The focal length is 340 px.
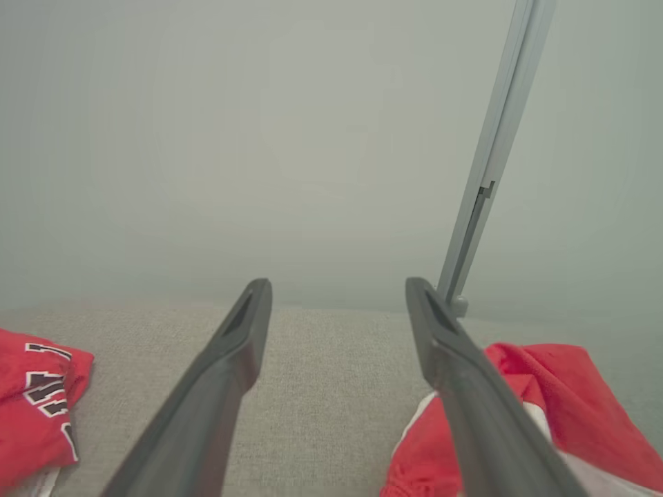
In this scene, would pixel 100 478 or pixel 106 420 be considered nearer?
pixel 100 478

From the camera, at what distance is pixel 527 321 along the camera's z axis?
0.79 metres

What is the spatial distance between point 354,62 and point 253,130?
20.2cm

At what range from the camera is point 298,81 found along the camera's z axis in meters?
0.57

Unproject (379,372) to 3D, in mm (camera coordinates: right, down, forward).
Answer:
(46, 118, 315)

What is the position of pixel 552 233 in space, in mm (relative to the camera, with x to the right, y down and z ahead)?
(473, -32, 700)

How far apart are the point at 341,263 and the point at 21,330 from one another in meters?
0.50

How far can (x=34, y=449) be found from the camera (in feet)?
0.61

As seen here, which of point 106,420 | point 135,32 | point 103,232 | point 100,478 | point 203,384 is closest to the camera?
point 203,384

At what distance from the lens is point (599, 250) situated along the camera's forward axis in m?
0.71

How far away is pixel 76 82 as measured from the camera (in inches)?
21.82

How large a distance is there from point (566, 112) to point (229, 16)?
23.73 inches

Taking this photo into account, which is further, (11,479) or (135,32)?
(135,32)

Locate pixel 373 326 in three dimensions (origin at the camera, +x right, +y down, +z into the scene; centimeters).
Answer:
(5.1, 9.4, 40.5)

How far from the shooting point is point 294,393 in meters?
0.28

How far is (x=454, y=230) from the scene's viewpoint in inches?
27.03

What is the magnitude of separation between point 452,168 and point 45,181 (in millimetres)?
740

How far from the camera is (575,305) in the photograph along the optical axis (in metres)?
0.77

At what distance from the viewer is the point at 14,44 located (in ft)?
1.73

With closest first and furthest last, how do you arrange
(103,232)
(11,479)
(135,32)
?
(11,479), (135,32), (103,232)

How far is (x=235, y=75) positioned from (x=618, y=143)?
72.0 cm

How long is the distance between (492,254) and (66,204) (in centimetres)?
84.8

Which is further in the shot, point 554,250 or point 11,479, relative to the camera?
point 554,250
